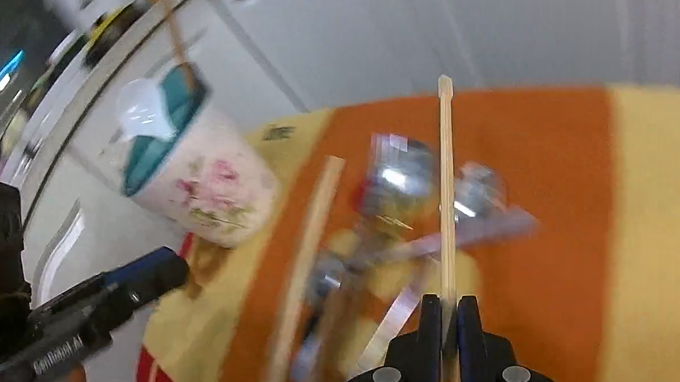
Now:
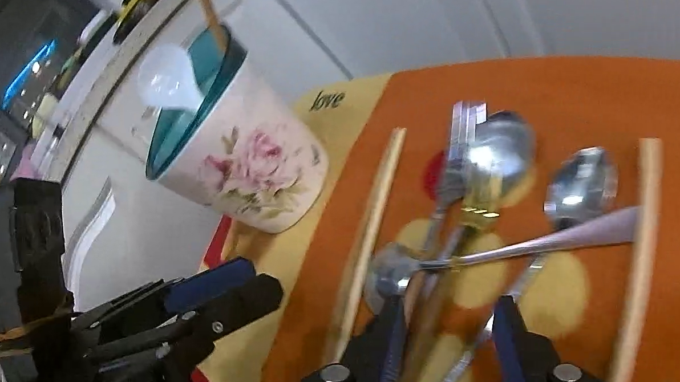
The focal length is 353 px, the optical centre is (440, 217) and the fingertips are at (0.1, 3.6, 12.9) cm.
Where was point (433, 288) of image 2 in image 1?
[355, 284]
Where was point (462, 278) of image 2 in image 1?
[379, 275]
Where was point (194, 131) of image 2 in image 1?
[166, 157]
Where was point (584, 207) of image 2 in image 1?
[479, 217]
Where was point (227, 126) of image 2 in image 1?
[194, 154]
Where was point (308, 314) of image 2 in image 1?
[258, 314]
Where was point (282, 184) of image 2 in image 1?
[238, 204]
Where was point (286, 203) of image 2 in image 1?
[240, 221]
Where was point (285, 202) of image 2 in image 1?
[239, 219]
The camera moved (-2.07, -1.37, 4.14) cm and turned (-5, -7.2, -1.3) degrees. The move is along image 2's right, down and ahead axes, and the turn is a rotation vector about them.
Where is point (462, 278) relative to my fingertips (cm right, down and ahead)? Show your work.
Same point in image 1: (379, 275)
Lens distortion: small
With the camera's turn undone = (379, 275) rotated by (5, 7.2, 1.3) degrees = (423, 242)
Shift in x = 423 - 462 = -39 px
Pixels from centre = 423 - 440 = -17 px
Depth = (focal length * move right - pixels from centre * move ahead) / shift = (353 * (-2.07) - (-17) * 4.14) / (-39) = (-730.71 - (-70.38)) / (-39) = -660.33 / (-39) = 16.9 cm
Right of the camera = (x - centre x) * depth / focal length = (462 - 440) * 16.9 / 353 = 1.1 cm
Down from the camera = (y - centre y) * depth / focal length = (278 - 217) * 16.9 / 353 = 2.9 cm
Offset = (right, down, depth) - fingertips = (1.1, 2.9, 16.9) - (0.1, 3.6, 12.9) = (1.0, -0.7, 4.0) cm
If I closed now, would that point be between the fingertips? no
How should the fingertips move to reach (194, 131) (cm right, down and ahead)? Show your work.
Same point in image 1: (166, 157)
Lens distortion: too large to triangulate
Depth by eye ~ 16.8 cm
Right of the camera ~ -14.6 cm
Down from the camera ~ -5.2 cm
Offset = (right, down, depth) - fingertips = (-14.6, -5.2, 16.8) - (0.1, 3.6, 12.9) = (-14.7, -8.8, 3.9) cm
If I closed now, would that point be between the fingertips? no
